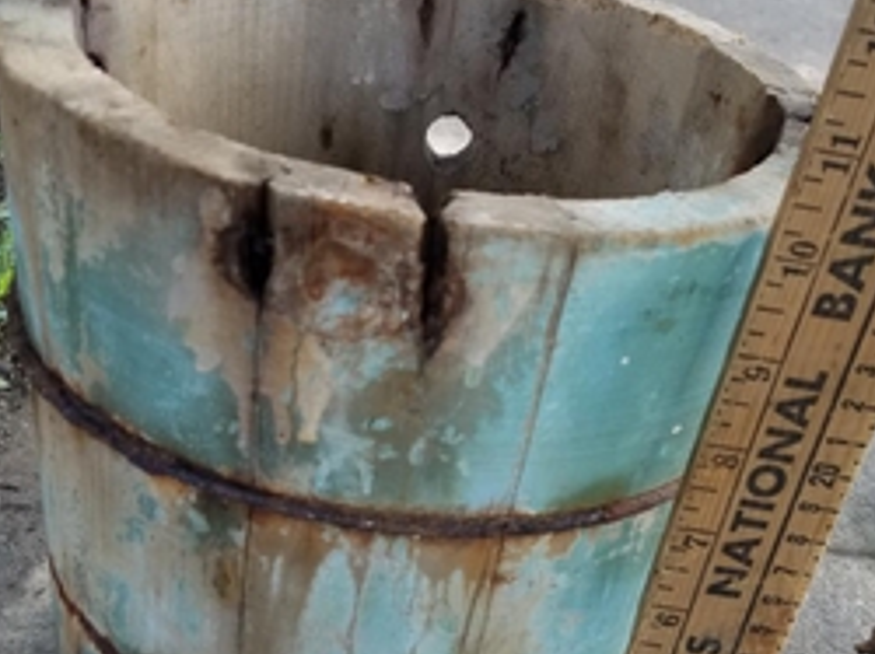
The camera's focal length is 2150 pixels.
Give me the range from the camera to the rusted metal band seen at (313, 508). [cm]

Depth: 76.2cm.

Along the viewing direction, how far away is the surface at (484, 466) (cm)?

That's 75.2cm.

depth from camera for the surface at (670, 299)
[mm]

743mm from the camera.

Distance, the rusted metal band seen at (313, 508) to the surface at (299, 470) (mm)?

The distance is about 17mm.

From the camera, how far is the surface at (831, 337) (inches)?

Roughly 29.5in from the viewpoint.

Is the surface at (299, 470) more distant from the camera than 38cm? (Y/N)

Y

